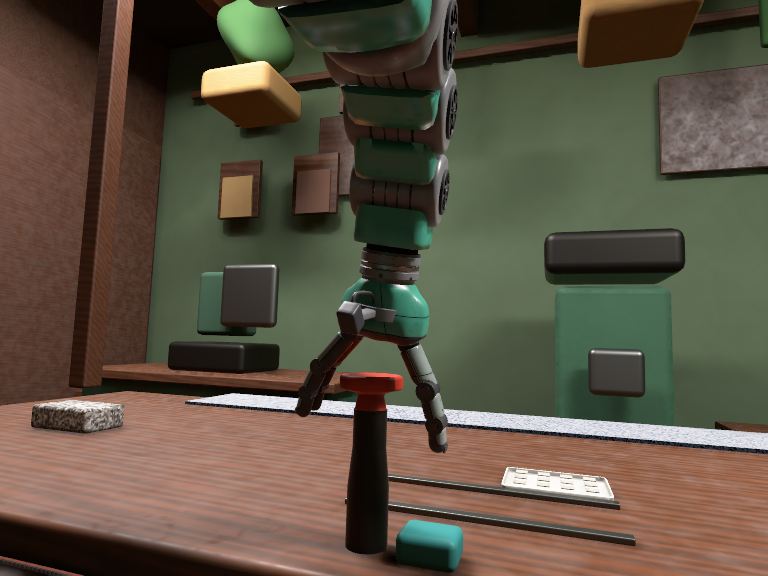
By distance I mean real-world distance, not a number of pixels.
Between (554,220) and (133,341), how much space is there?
3.247 m

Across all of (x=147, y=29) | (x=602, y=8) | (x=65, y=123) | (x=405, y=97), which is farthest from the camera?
(x=147, y=29)

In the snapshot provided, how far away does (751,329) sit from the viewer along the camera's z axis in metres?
2.833

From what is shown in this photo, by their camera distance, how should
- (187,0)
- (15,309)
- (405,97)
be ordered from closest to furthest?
(405,97), (15,309), (187,0)

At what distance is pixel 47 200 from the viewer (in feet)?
10.586

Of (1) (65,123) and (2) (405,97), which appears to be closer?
(2) (405,97)

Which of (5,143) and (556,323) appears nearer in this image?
(556,323)

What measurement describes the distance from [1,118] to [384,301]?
351.3 cm

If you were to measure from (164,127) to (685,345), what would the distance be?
4.308 meters

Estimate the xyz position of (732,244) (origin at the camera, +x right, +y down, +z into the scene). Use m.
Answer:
(2.032, -0.254, 2.905)

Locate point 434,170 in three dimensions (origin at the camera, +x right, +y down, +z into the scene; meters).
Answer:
(0.045, -0.105, 0.443)

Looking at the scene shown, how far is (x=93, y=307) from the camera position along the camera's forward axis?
1834mm

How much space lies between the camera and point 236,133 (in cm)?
409.2

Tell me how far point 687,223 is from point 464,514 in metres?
3.022

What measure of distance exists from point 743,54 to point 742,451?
2969 millimetres

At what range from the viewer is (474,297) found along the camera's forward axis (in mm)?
3343

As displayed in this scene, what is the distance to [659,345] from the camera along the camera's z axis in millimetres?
2146

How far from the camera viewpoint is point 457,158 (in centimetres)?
348.0

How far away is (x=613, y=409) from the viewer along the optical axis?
217.6 cm

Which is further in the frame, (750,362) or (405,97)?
(750,362)

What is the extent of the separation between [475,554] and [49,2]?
14.054ft

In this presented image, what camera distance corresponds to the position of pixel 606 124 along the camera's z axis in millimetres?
3194

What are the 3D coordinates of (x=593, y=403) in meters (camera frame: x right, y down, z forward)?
(0.926, 0.511, 2.203)
